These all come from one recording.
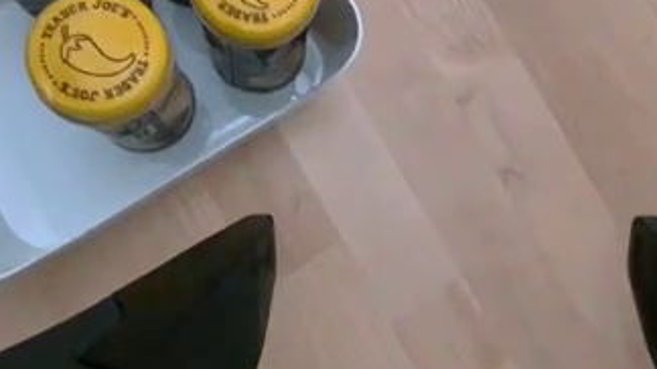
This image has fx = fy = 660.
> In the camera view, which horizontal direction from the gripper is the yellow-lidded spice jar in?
Left.
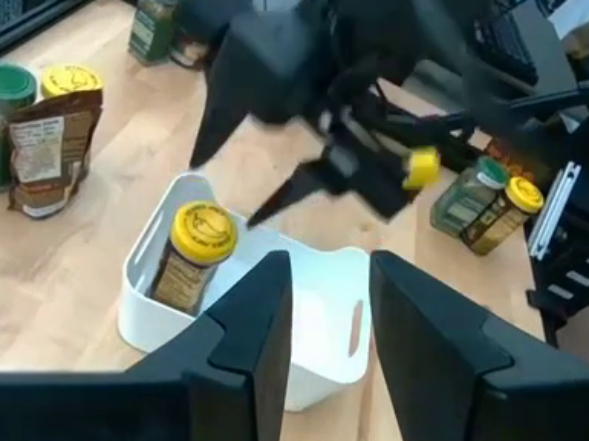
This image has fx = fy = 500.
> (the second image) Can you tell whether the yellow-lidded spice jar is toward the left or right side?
Left.
